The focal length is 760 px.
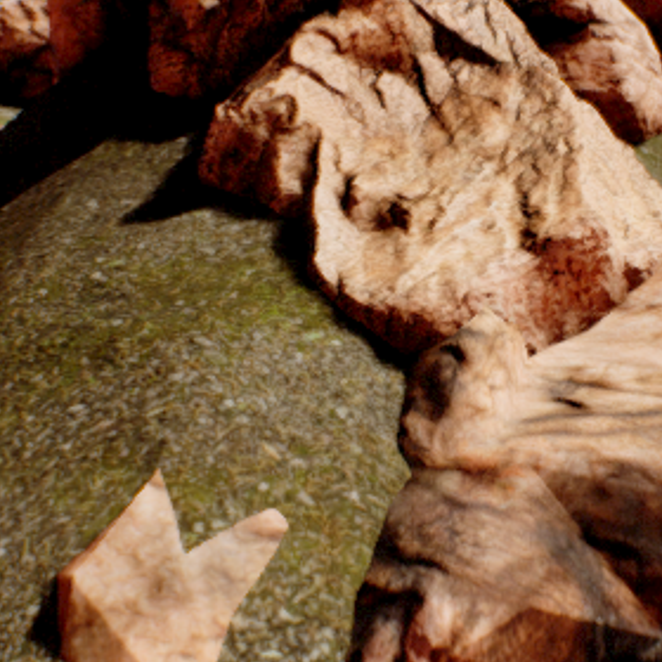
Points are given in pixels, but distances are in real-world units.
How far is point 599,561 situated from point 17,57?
35.7m

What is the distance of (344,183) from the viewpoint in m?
5.88

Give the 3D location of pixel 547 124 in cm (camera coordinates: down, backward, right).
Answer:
(-193, -666, 201)

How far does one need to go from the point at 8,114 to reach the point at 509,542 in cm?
3340

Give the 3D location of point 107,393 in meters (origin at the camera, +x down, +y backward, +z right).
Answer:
(0.33, -4.73, -1.21)

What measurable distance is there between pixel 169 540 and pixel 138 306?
1989 millimetres

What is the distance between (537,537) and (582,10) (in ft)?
21.4

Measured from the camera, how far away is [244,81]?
720cm

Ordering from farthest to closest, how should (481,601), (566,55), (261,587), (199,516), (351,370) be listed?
(566,55), (351,370), (199,516), (261,587), (481,601)

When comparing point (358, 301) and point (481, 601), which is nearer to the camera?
point (481, 601)

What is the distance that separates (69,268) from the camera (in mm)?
5983

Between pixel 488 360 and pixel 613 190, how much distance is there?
2558 millimetres

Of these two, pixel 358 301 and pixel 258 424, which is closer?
pixel 258 424

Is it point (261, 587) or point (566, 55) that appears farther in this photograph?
point (566, 55)

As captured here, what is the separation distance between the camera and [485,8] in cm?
791

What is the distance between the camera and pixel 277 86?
636 centimetres

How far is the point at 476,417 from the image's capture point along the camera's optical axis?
4589mm

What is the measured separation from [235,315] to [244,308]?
0.09 meters

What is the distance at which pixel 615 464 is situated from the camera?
4045 mm

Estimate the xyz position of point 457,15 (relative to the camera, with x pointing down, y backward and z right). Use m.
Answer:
(-3.33, -7.58, 1.32)

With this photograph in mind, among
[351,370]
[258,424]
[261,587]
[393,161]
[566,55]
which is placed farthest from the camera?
[566,55]

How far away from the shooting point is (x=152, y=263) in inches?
231

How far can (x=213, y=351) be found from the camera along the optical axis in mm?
4806
